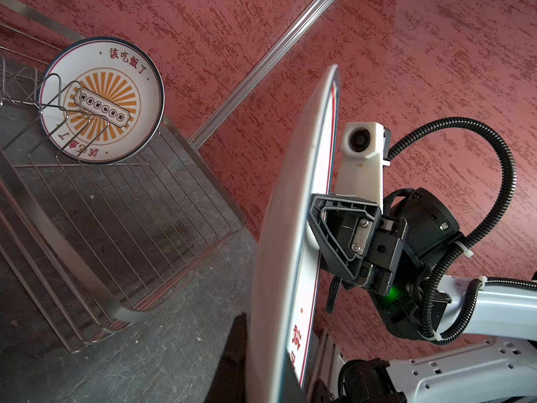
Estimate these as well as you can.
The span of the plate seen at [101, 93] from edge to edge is 16.8 cm.
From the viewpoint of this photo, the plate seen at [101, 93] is 35.3 cm away.
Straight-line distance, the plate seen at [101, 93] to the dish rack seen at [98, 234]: 19.1 cm.
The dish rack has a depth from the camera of 31.9 cm.
